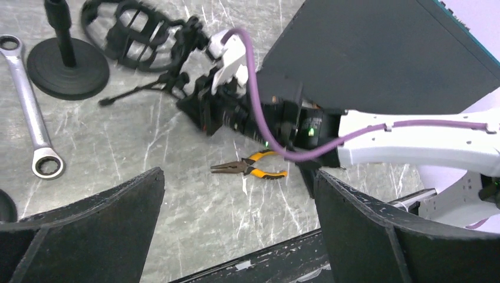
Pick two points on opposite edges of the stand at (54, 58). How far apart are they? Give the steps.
True size ≈ 9.7 cm
Edge pixels: (29, 76), (81, 40)
Size in the image = √((81 − 29)² + (76 − 40)²) = 63 px
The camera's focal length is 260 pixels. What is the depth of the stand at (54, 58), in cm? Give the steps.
Depth = focal length × true size ÷ size in the image = 260 × 9.7 ÷ 63 = 40.0 cm
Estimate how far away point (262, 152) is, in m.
0.52
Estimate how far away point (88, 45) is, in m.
0.43
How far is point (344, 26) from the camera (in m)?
0.50
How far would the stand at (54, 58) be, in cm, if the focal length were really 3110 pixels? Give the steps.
Depth = focal length × true size ÷ size in the image = 3110 × 9.7 ÷ 63 = 478.8 cm
